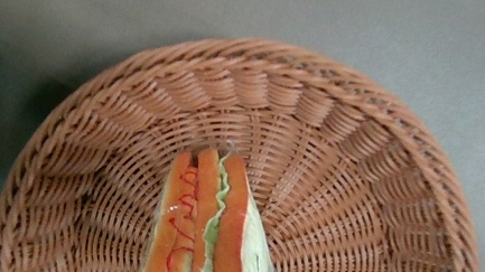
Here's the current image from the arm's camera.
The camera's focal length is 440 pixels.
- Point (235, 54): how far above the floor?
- 0.055 m
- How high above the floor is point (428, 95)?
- 0.000 m
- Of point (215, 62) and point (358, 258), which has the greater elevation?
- point (215, 62)
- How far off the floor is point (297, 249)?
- 0.016 m
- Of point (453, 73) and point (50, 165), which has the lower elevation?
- point (453, 73)
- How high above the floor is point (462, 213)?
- 0.059 m
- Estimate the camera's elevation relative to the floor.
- 0.302 m
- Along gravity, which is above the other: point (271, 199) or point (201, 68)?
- point (201, 68)
